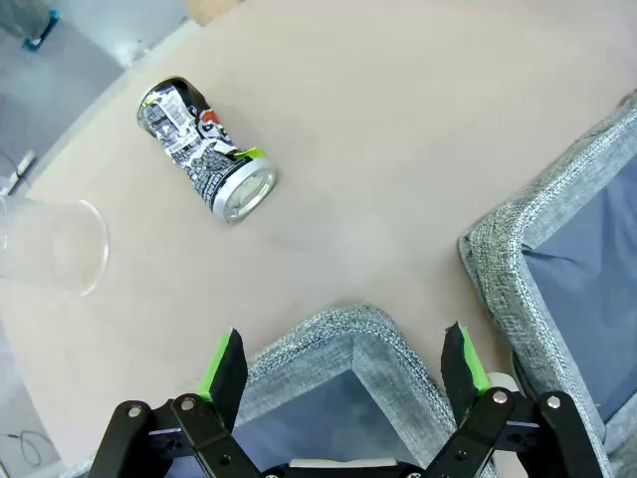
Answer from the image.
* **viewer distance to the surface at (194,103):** 23.5 cm
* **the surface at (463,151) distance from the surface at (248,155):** 14.8 cm
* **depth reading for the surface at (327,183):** 25.1 cm
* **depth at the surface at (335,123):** 25.4 cm
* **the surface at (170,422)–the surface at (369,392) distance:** 15.9 cm
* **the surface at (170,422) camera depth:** 9.2 cm
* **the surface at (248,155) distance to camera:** 22.2 cm
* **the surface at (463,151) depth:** 23.8 cm
